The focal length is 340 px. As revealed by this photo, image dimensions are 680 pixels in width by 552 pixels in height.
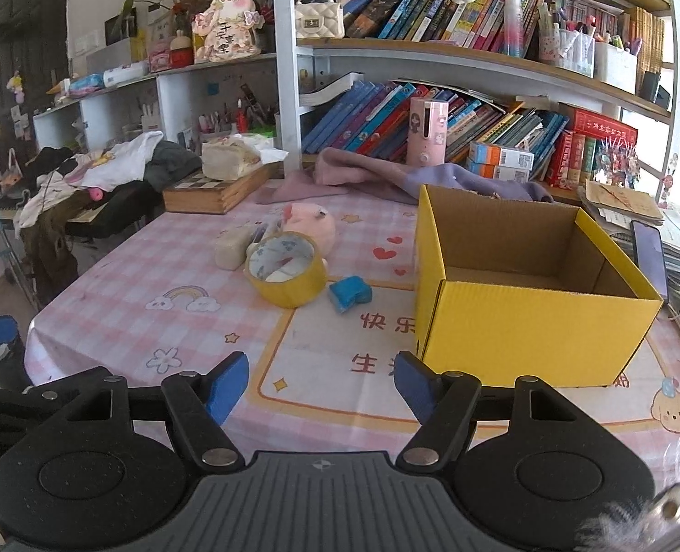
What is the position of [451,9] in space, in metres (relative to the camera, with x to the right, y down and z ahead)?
(0.260, -0.590, 0.561)

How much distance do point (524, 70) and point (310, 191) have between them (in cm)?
58.0

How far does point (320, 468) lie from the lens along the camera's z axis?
52mm

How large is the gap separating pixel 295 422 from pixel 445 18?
0.811 metres

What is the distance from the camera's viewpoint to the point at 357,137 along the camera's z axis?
77.8cm

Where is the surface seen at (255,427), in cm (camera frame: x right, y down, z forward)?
(-7.2, 13.2, 27.0)

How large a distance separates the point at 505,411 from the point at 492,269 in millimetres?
423

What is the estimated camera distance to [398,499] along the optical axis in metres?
0.045

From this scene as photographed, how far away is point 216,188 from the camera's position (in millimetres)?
606

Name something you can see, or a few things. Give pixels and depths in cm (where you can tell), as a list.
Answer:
- yellow tape roll [287,269]
- cream block [232,246]: 44.6 cm
- pink plush toy [312,221]: 44.4 cm
- phone [650,255]
- small blue block [349,293]: 38.9 cm
- yellow cardboard box [536,328]: 24.8 cm

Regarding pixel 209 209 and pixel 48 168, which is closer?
pixel 209 209

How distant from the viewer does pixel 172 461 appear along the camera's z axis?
0.049 metres

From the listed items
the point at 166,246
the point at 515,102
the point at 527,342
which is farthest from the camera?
the point at 515,102

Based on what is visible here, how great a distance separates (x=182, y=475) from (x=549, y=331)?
0.287 m

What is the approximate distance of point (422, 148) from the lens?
67.6cm

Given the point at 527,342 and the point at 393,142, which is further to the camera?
the point at 393,142

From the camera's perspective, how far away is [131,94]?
3.323 ft

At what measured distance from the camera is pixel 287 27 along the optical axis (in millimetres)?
582
